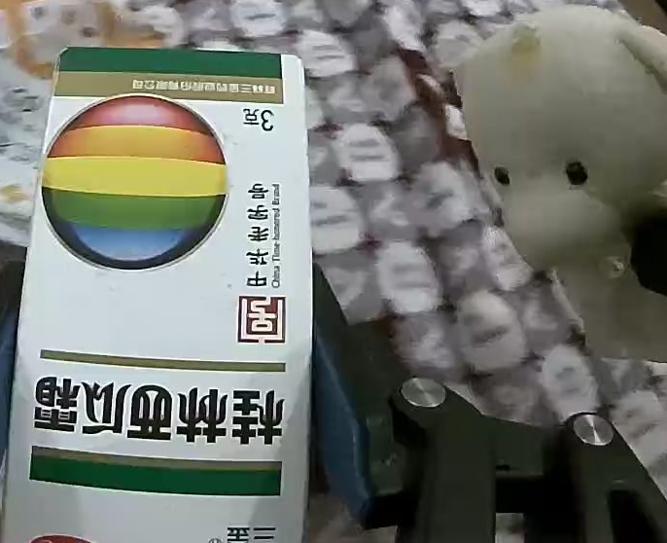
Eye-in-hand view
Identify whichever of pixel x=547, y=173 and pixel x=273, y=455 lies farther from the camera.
Pixel x=547, y=173.

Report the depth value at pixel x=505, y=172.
Roughly 12.4cm.

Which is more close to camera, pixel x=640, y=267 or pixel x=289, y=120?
Pixel x=289, y=120.

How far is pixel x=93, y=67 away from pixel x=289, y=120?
Roughly 3.9cm.

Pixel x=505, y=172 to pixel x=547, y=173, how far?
Roughly 1.0cm.

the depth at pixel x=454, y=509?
Roughly 6.9cm.

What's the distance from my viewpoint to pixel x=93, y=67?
Roughly 10.1cm.

